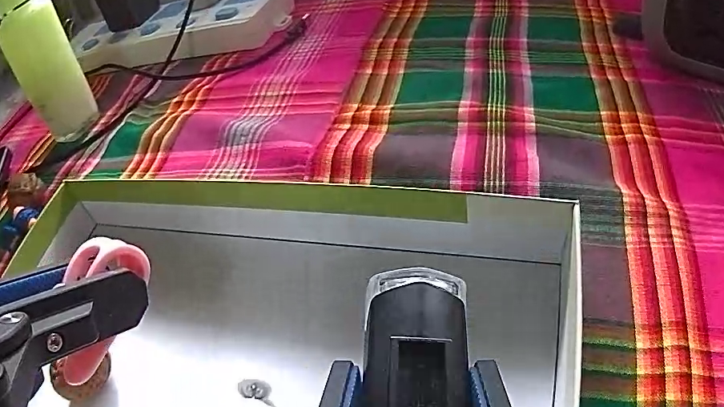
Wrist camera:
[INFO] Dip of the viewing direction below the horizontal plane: 45°
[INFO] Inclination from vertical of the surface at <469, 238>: 3°
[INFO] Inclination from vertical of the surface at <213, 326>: 88°
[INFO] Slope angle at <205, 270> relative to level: 0°
